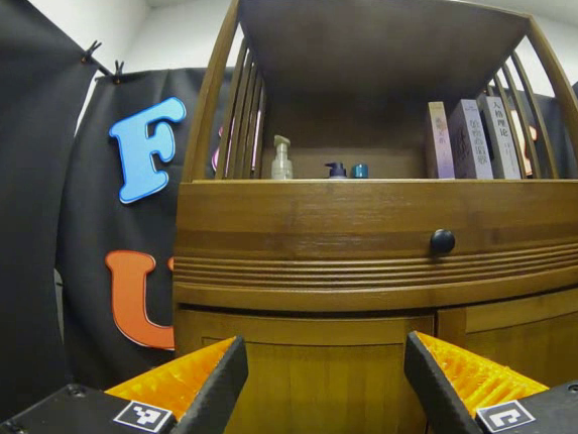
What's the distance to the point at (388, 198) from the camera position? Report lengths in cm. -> 30.3cm.
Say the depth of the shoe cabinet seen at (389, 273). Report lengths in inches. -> 11.3in.
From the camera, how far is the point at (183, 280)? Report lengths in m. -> 0.304m.
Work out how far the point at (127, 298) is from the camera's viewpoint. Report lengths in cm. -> 72.3cm.
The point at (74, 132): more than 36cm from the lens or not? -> Yes.
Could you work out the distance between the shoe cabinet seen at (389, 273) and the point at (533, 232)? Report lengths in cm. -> 17.1cm.
